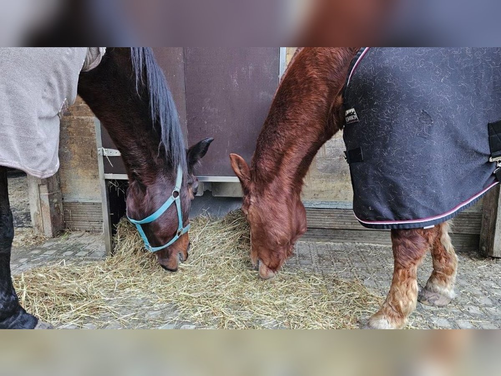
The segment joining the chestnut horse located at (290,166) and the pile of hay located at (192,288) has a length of 0.9 m.
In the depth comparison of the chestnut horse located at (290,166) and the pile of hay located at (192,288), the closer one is the chestnut horse.
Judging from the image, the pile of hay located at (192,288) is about 2.1 m long.
